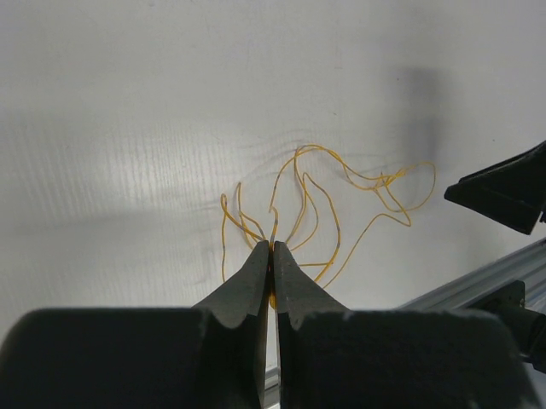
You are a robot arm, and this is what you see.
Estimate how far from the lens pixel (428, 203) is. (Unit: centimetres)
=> 40.8
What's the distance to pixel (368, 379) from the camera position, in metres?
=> 0.029
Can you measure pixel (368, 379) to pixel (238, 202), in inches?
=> 10.0
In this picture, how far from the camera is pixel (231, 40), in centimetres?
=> 26.3
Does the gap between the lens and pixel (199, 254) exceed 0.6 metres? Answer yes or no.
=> no
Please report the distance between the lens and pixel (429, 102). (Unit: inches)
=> 15.4
